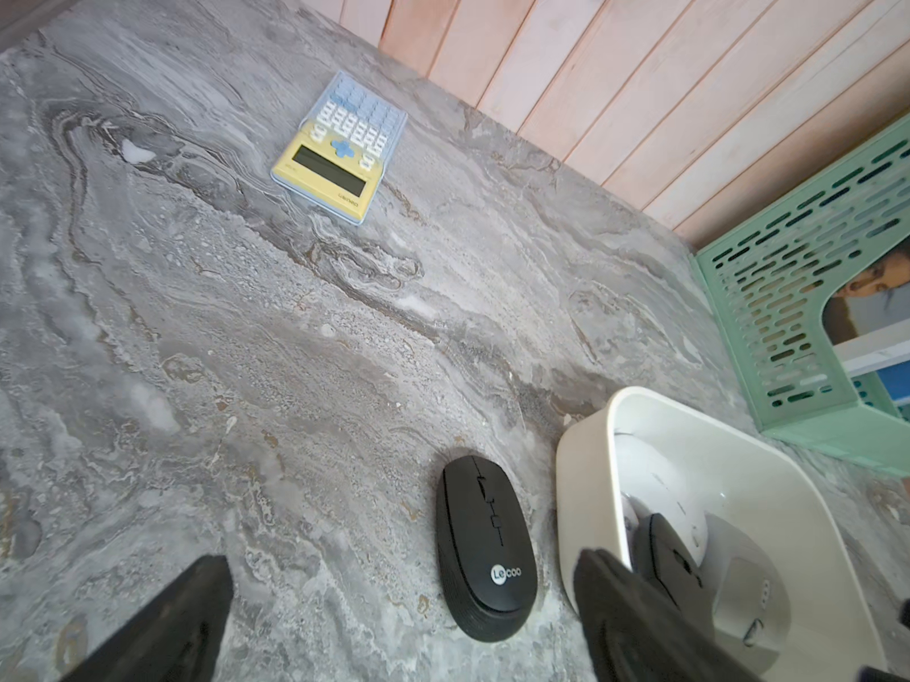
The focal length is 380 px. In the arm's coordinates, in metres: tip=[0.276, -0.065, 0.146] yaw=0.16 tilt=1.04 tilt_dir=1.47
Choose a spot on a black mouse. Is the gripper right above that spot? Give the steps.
Black mouse: pixel (482, 536)
Spot straight below the gripper: (302, 574)
Error right in the image: about 0.097 m
Error up in the image: about 0.018 m
Image right, in the arm's axes = (cos(yaw), sin(yaw)) = (cos(0.16), sin(0.16)) = (0.987, 0.159)
Image up, in the arm's axes = (-sin(yaw), cos(yaw)) = (-0.159, 0.987)
Move = error right * image right + error up * image up = 0.097 * (0.987, 0.159) + 0.018 * (-0.159, 0.987) = (0.093, 0.033) m
New position = tip + move = (0.276, -0.065) + (0.093, 0.033) = (0.369, -0.032) m
Distance to move = sqrt(0.093^2 + 0.033^2) = 0.099 m
Lined up (within 0.02 m)? 0.099 >= 0.02, so no
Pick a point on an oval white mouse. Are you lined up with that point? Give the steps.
Oval white mouse: pixel (649, 477)
Spot straight below the gripper: (302, 574)
Error right in the image: about 0.267 m
Error up in the image: about 0.064 m
Image right, in the arm's axes = (cos(yaw), sin(yaw)) = (cos(0.16), sin(0.16)) = (0.987, 0.159)
Image up, in the arm's axes = (-sin(yaw), cos(yaw)) = (-0.159, 0.987)
Move = error right * image right + error up * image up = 0.267 * (0.987, 0.159) + 0.064 * (-0.159, 0.987) = (0.253, 0.106) m
New position = tip + move = (0.276, -0.065) + (0.253, 0.106) = (0.529, 0.041) m
Distance to move = sqrt(0.253^2 + 0.106^2) = 0.274 m
Lined up (within 0.02 m)? 0.274 >= 0.02, so no
